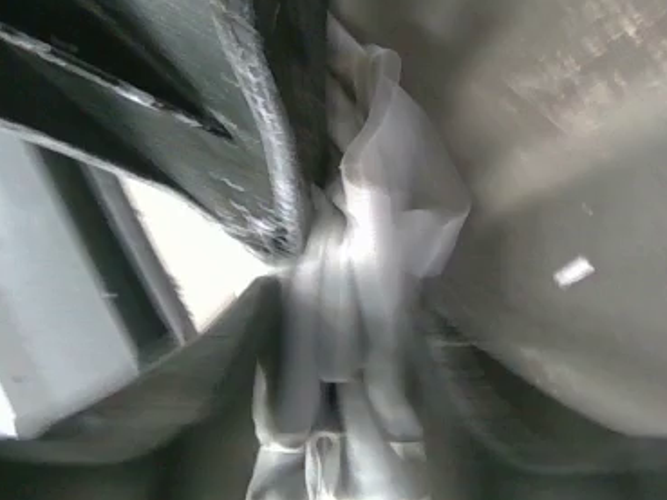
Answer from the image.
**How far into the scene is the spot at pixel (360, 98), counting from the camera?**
5.2 inches

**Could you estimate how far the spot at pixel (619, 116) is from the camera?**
4.4 inches

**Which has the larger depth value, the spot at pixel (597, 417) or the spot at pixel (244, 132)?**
The spot at pixel (597, 417)

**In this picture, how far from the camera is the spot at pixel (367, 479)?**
5.4 inches

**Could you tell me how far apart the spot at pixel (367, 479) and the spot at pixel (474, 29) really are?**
3.4 inches

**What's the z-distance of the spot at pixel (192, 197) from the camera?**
5.3 inches

